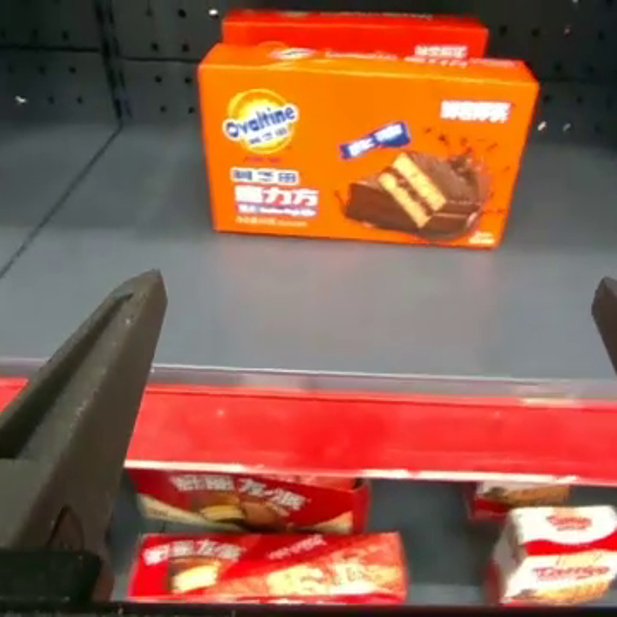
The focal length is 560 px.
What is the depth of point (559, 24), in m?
0.45
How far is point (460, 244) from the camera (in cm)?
36.6
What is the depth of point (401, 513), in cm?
63.2
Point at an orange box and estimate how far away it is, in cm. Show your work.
Pixel: (367, 143)
Endpoints: (204, 138), (520, 155)
Apparent size = sqrt((520 - 204)**2 + (155 - 138)**2) = 316 px
True size ~ 18.9 cm
Distance = focal length * true size / apparent size = 560 * 18.9 / 316 = 33.5 cm
